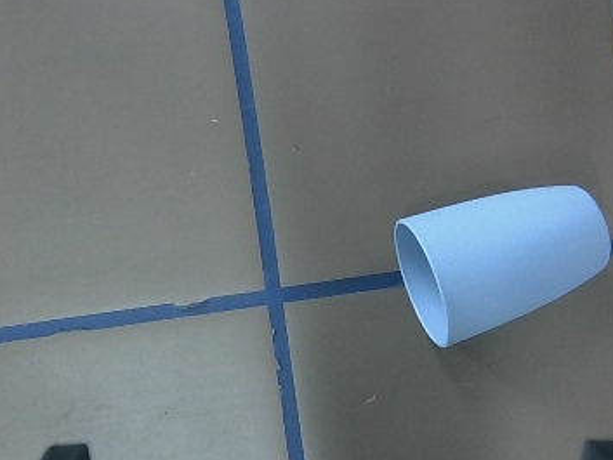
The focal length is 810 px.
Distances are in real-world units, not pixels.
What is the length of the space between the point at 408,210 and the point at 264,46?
0.138m

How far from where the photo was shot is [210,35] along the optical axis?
20.28 inches

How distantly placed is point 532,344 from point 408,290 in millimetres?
88

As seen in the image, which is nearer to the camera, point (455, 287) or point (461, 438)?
point (455, 287)

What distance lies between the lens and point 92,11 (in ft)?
1.690

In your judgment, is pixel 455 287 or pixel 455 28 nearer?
pixel 455 287

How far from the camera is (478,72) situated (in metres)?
0.516

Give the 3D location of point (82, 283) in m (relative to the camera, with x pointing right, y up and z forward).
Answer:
(-0.142, -0.034, 0.510)

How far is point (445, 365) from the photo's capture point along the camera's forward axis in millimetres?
510

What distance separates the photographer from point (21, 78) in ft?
1.684

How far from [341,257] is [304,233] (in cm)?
2.8

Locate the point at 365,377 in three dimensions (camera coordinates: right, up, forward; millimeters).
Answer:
(37, -93, 509)

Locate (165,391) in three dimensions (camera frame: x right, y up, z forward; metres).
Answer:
(-0.089, -0.102, 0.508)

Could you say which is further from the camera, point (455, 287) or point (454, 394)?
point (454, 394)

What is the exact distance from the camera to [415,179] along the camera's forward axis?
514mm

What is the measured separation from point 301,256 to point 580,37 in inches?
8.68

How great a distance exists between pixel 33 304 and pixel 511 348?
303 millimetres

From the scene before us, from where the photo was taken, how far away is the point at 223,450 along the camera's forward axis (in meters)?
0.507

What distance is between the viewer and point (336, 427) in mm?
508

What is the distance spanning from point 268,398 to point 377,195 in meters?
0.145

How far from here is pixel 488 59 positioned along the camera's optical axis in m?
0.516
